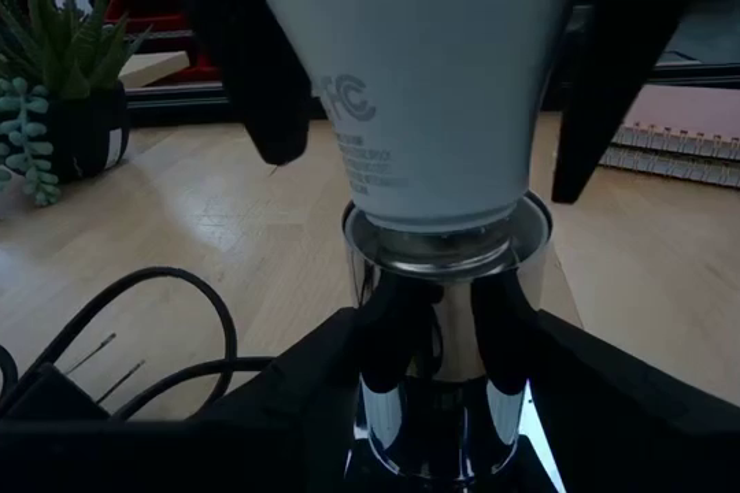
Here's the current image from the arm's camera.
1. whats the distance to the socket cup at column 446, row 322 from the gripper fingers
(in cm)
2.4 cm
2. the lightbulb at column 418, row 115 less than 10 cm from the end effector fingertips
yes
